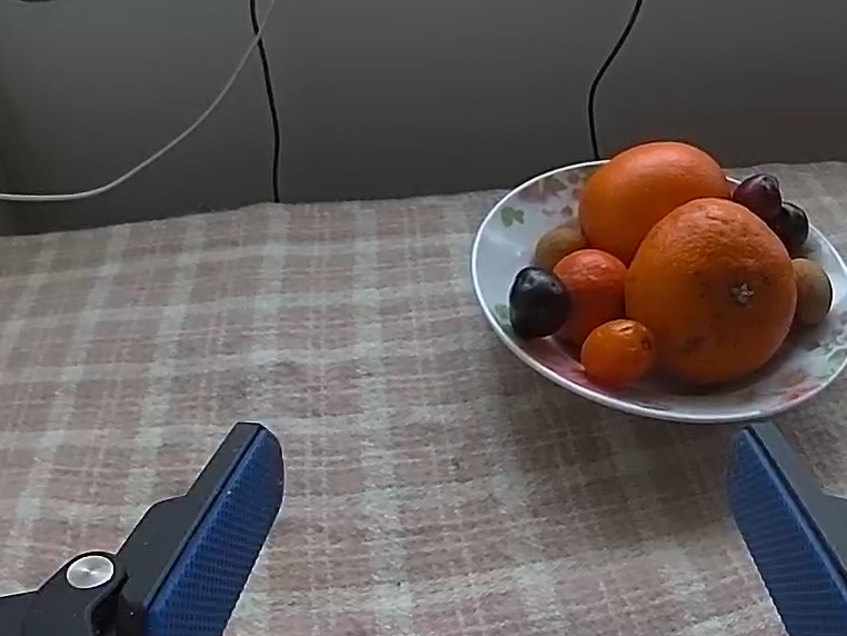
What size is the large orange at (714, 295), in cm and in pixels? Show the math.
Real span ~ 7.0 cm
Endpoints: (666, 216), (758, 367)
Span in the image = sqrt((758 - 666)**2 + (367 - 216)**2) = 177 px
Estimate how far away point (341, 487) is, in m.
0.241
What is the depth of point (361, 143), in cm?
49.8
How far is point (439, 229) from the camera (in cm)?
37.2
